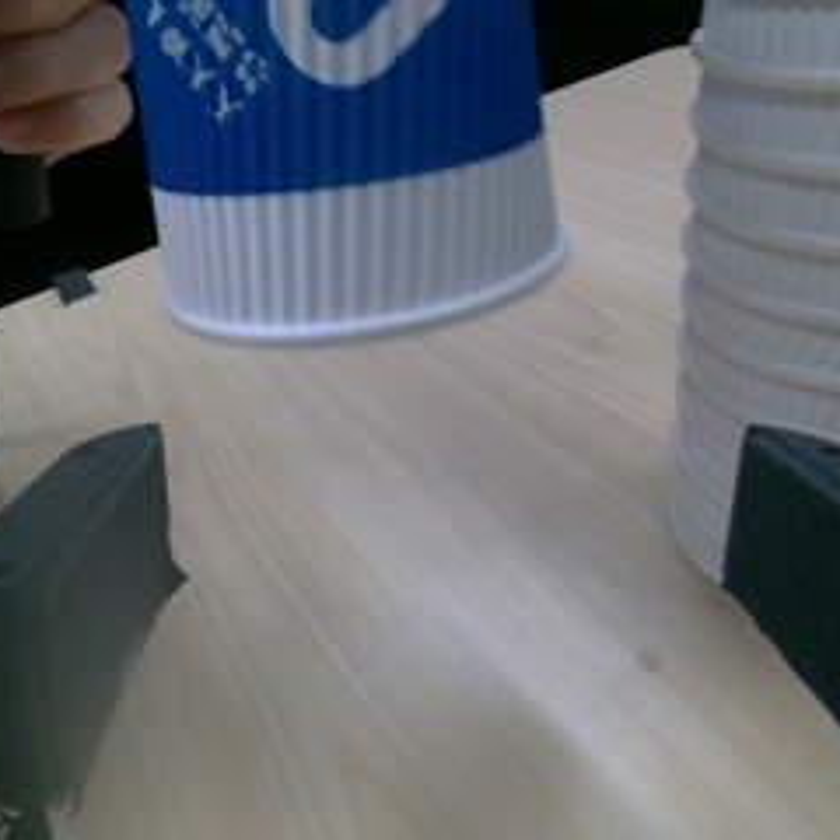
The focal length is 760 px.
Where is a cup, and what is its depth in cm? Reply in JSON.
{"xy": [341, 113], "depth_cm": 10.4}
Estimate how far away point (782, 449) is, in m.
0.09
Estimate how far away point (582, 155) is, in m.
0.48
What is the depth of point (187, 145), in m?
0.11
